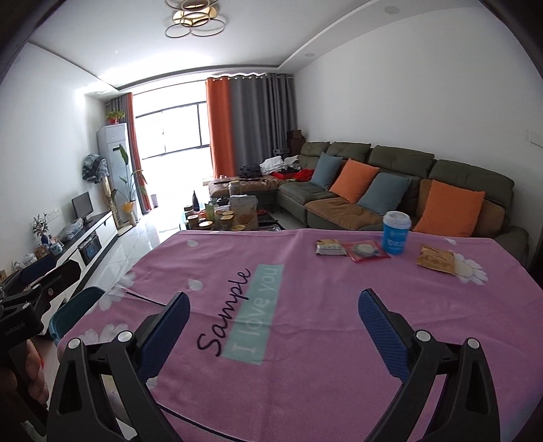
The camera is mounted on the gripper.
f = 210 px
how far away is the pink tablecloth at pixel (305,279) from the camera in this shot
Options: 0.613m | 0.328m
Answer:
0.328m
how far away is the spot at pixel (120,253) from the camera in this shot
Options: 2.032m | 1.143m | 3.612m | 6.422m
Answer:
2.032m
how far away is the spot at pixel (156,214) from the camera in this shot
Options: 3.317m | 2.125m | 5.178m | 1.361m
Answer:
3.317m
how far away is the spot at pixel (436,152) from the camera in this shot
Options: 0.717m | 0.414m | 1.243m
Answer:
1.243m
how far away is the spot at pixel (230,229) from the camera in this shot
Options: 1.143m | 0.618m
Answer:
1.143m
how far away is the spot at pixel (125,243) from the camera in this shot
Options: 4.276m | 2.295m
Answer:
2.295m
